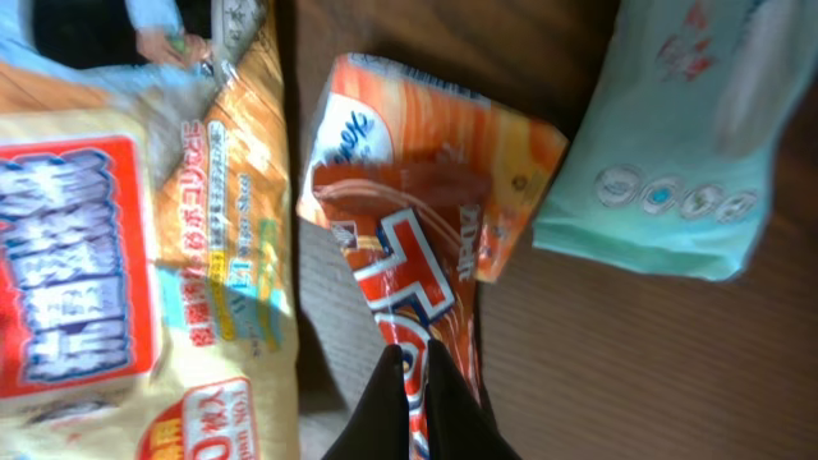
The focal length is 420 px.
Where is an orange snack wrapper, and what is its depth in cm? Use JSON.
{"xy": [401, 116], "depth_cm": 12.6}
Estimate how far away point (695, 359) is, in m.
0.171
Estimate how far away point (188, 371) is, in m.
0.138
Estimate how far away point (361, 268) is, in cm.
12.1
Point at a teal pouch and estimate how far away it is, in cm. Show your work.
Pixel: (657, 205)
Endpoints: (593, 98), (773, 154)
Apparent size = √((773 − 593)² + (154 − 98)²) = 189 px
Real size ≈ 5.5 cm
Depth = focal length × real size / apparent size = 420 × 5.5 / 189 = 12.2 cm
